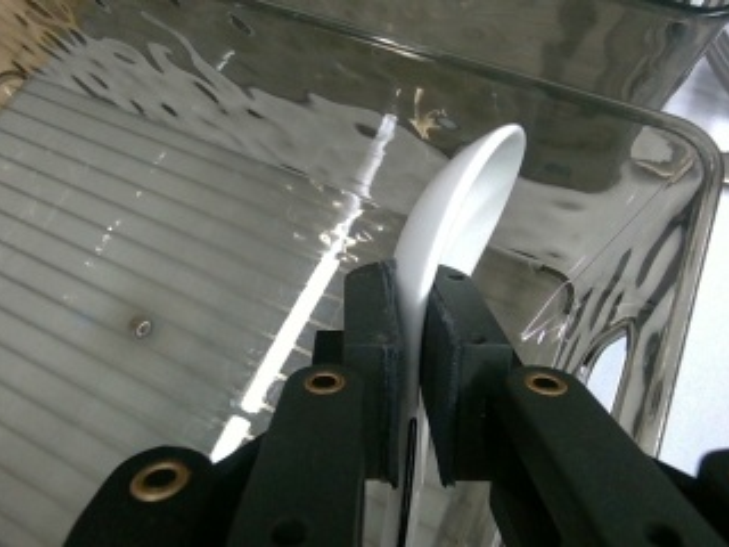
Query: Checking: how far is the point at 331,384 from my camera right now in cm?
Result: 7.1 cm
Query: Checking: how far is the point at 192,83 from my camera right now in cm?
Result: 16.9 cm
Query: Checking: how far is the point at 629,147 from my camera right now in cm?
Result: 10.5 cm
Query: Checking: how far is the point at 178,213 from my camera right now in cm?
Result: 18.4 cm
